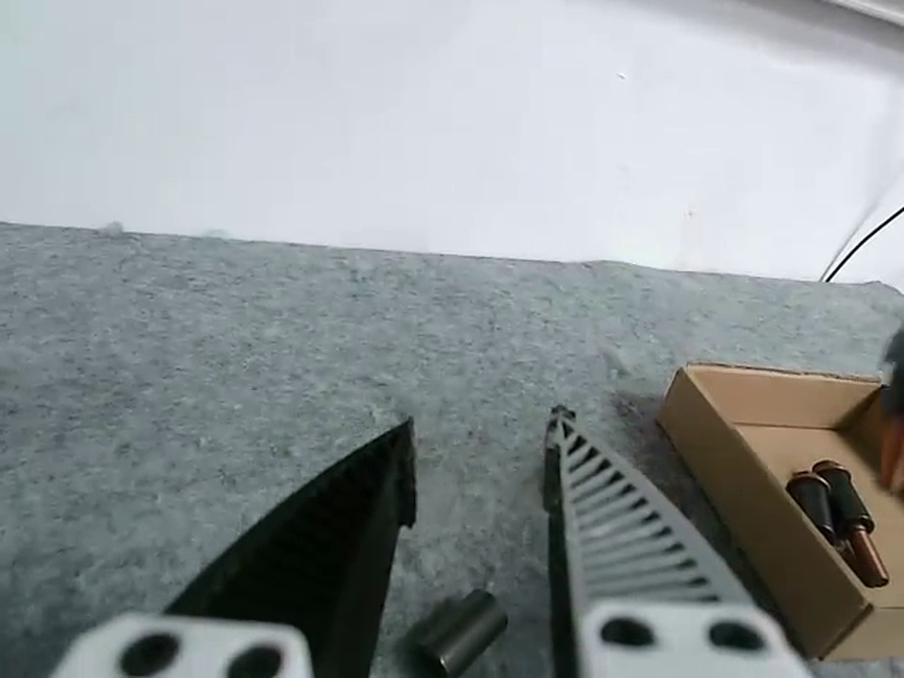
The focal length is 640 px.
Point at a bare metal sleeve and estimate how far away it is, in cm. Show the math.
Location: (455, 633)
Edge pixels: (441, 616), (479, 654)
Apparent span = √((479 − 441)² + (654 − 616)²) = 54 px
Real span ≈ 1.8 cm
Distance from the camera = focal length × real span / apparent span = 640 × 1.8 / 54 = 21.3 cm
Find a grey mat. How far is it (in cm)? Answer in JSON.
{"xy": [212, 369], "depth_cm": 32.1}
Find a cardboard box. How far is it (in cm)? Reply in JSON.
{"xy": [733, 445], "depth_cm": 30.7}
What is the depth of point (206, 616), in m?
0.08
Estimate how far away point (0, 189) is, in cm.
38.1
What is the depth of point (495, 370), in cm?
37.3
